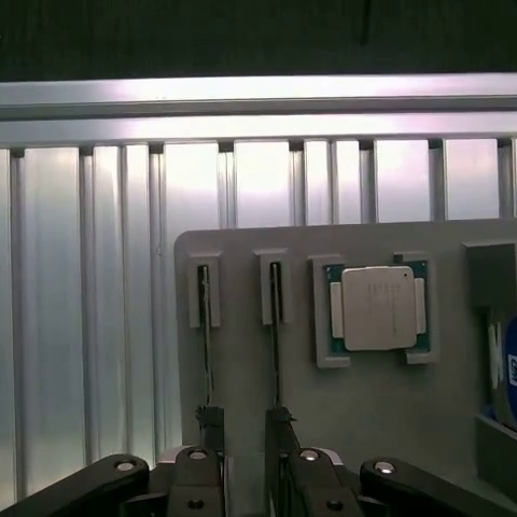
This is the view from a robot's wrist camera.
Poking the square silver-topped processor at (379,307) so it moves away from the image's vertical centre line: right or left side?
left
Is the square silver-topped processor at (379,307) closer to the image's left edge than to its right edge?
no
